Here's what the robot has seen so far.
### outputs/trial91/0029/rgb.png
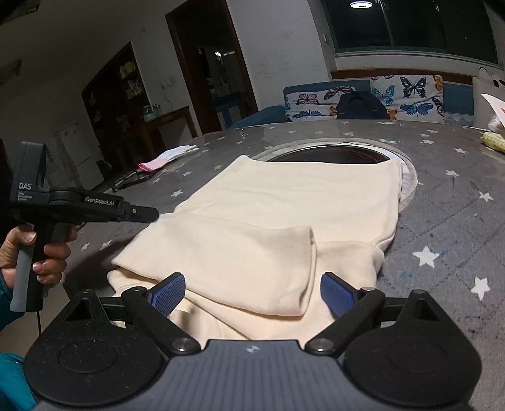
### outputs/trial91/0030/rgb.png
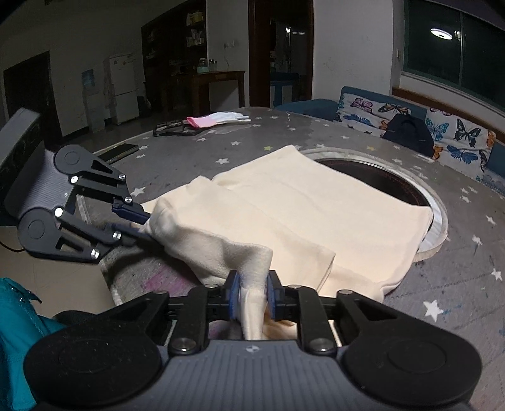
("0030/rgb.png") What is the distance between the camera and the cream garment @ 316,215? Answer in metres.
I'd say 0.27 m.
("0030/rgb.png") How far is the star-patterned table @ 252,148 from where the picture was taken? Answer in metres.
About 0.46 m.
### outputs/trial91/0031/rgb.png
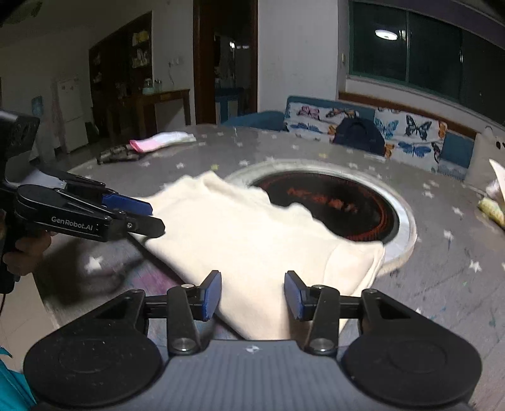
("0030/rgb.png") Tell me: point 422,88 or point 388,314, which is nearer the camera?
Point 388,314 is the nearer one.
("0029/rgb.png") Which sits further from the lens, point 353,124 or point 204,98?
Point 204,98 is farther.
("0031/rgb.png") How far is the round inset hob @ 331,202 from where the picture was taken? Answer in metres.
The camera is 0.33 m from the round inset hob @ 331,202.
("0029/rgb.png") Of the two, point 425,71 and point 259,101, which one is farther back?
Point 259,101 is more distant.
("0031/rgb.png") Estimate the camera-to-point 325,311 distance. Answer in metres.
0.07 m from the camera.
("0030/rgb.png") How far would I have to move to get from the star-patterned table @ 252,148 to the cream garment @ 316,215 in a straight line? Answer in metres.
Estimated: 0.24 m.
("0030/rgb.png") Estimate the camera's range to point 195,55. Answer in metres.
About 2.88 m from the camera.
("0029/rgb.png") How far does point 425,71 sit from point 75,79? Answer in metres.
Approximately 5.62 m.
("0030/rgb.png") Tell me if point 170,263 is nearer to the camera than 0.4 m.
Yes.
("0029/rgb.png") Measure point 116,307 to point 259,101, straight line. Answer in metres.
roughly 2.38 m
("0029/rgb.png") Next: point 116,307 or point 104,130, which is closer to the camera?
That would be point 116,307.
